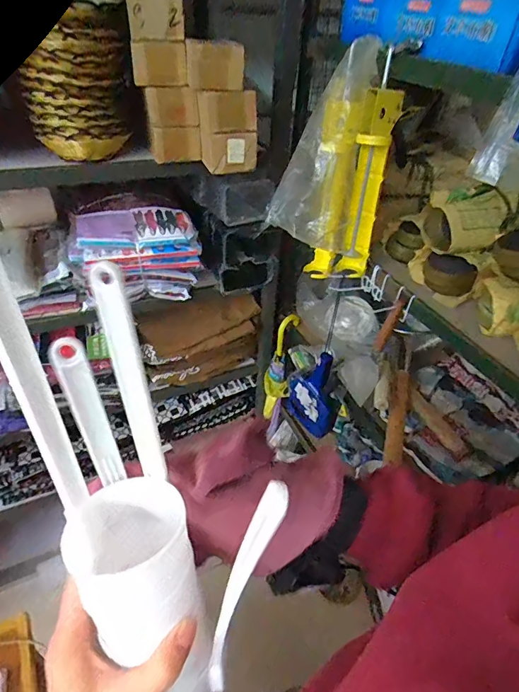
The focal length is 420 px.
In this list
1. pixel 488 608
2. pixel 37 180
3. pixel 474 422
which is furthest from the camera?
pixel 37 180

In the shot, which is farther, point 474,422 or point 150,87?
point 474,422

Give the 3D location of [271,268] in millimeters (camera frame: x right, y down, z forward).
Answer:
(29, -180, 972)

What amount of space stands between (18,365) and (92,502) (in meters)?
0.106

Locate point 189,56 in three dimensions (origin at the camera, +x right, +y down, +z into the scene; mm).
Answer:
(-109, -447, 644)

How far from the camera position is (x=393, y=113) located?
61.0cm

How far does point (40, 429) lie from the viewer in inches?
9.16

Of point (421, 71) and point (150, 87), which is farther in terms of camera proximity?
point (150, 87)

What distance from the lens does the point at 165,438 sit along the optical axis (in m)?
1.283

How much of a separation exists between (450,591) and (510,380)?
16.54 inches

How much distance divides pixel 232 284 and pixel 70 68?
1.630ft

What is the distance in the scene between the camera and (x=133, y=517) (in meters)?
0.284

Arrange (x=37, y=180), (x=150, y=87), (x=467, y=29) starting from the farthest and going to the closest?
(x=37, y=180) > (x=150, y=87) > (x=467, y=29)

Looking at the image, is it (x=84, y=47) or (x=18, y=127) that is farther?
(x=18, y=127)

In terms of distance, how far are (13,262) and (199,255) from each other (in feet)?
1.215

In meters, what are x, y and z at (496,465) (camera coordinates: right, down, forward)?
(0.415, 0.208, 0.731)

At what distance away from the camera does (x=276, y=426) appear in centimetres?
138.6

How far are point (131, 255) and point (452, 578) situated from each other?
79.2cm

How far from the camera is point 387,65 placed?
58.0 centimetres

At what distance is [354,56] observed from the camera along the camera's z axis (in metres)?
0.599

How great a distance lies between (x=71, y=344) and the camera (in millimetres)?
243

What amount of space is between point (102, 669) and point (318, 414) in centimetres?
71.9

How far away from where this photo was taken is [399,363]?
35.20 inches
